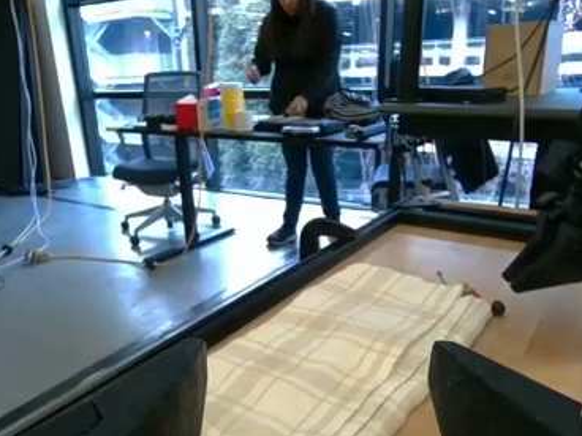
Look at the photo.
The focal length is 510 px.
**How far is the checked cloth at column 318, row 384 from me, looking through this camera? Report lengths in meters.**
Roughly 0.353 metres.

**Looking through the gripper camera, what's the vertical distance between the gripper's aim line and the checked cloth at column 318, row 384? Report lengths in meters.**
0.135 metres down.

